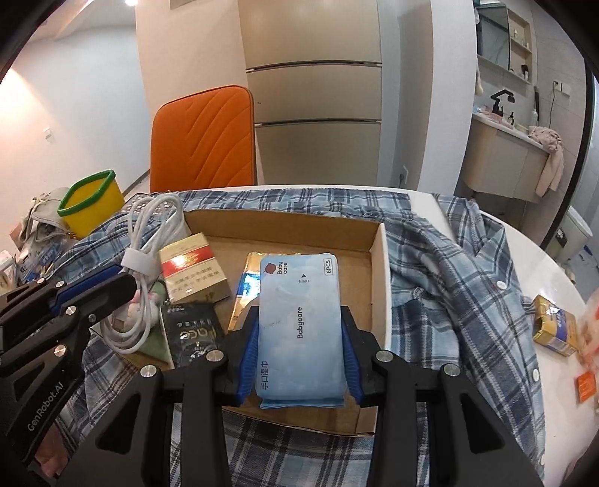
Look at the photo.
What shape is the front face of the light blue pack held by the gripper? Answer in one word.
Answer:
Rectangle
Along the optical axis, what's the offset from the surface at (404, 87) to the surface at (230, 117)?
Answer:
-58.5 centimetres
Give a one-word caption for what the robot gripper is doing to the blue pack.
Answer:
Grasping
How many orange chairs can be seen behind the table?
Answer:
One
